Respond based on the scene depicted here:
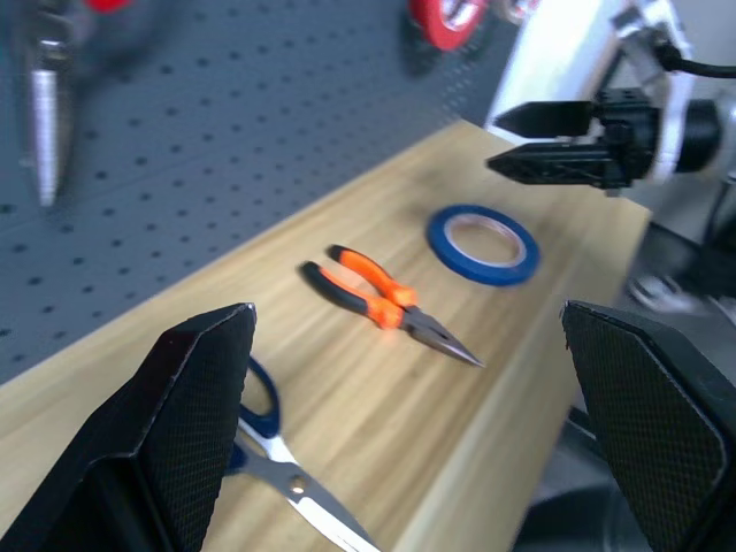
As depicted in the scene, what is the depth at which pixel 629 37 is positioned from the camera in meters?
0.28

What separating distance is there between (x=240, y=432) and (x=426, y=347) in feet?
0.47

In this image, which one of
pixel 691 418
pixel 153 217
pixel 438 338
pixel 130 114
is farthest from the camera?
pixel 438 338

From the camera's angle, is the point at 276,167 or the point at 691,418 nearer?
the point at 691,418

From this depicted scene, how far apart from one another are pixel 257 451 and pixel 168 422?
0.21m

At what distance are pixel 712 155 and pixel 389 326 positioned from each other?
9.72 inches

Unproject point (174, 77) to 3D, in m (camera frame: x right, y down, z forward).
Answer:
(-0.105, -0.109, 0.245)

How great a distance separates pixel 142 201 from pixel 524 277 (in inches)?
12.38

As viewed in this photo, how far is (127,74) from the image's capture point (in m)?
0.22

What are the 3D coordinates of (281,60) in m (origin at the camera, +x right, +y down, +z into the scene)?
(-0.057, -0.145, 0.301)

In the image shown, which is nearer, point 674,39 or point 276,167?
point 674,39

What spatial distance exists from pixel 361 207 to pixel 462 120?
0.954ft

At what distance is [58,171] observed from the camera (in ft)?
0.69

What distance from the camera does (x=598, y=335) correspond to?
0.09 m

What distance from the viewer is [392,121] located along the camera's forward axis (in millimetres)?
481

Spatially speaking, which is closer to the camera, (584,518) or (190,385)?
(190,385)

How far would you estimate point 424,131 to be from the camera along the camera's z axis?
56.6 cm

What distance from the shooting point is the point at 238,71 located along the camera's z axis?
0.28 meters

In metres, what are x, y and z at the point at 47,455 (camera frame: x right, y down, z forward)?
(-0.170, 0.096, 0.239)

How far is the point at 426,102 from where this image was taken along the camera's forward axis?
1.721 feet

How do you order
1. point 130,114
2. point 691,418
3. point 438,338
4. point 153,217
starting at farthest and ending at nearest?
point 438,338, point 153,217, point 130,114, point 691,418

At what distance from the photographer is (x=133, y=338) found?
29.9 centimetres

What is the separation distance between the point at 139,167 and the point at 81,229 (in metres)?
0.05
